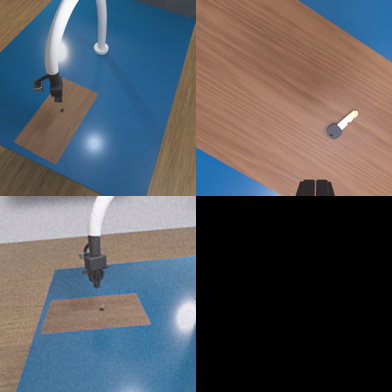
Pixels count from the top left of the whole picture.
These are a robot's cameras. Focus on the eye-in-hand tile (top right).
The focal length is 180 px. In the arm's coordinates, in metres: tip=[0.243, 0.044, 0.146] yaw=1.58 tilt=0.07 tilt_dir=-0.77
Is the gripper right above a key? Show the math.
Key: at (340, 126)
Where the gripper would land: (320, 131)
Offset right in the image ~ 0.024 m
Offset up in the image ~ 0.009 m
Image right, in the arm's axes = (cos(yaw), sin(yaw)) = (cos(1.58), sin(1.58)) = (-0.009, 1.000)
Image up, in the arm's axes = (-sin(yaw), cos(yaw)) = (-1.000, -0.009)
Move = offset right * image right + offset up * image up = 0.024 * (-0.009, 1.000) + 0.009 * (-1.000, -0.009) = (-0.009, 0.024) m
New position = tip + move = (0.243, 0.044) + (-0.009, 0.024) = (0.234, 0.068) m
Distance to move = sqrt((-0.009)**2 + 0.024**2) = 0.026 m
Lined up (within 0.02 m)? 0.026 >= 0.02, so no
